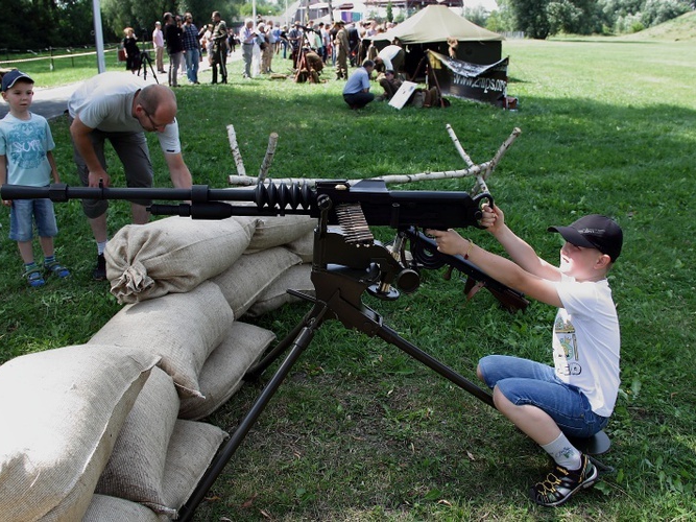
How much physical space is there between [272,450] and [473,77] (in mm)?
12917

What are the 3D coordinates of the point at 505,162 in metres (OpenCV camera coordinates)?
(2.21, -1.38, 8.70)

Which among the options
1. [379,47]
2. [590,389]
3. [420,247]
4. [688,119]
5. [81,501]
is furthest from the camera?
[379,47]

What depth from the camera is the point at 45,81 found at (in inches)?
750

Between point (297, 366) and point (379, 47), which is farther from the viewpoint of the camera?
point (379, 47)

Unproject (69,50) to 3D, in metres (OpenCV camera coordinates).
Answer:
(-13.98, -10.55, 31.07)

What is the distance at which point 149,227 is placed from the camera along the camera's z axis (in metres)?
3.48

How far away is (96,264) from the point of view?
523cm

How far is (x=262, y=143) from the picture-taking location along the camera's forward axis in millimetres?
9760

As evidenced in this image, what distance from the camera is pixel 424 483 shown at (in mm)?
2923

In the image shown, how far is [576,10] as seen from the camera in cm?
6560

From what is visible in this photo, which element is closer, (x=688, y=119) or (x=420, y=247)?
(x=420, y=247)

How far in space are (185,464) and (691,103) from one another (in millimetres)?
16257

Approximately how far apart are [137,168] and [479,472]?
361 cm

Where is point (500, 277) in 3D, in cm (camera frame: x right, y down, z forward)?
(66, 7, 268)

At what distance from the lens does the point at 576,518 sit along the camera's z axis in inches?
107

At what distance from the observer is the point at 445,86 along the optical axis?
15503mm

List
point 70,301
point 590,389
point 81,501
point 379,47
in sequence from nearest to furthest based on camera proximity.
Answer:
point 81,501 < point 590,389 < point 70,301 < point 379,47

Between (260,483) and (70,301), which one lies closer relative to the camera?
(260,483)

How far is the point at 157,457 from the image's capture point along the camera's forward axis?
2479mm

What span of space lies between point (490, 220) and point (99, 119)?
10.4 ft

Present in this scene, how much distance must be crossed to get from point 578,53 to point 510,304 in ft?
114

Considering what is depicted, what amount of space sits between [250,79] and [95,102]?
16204 mm
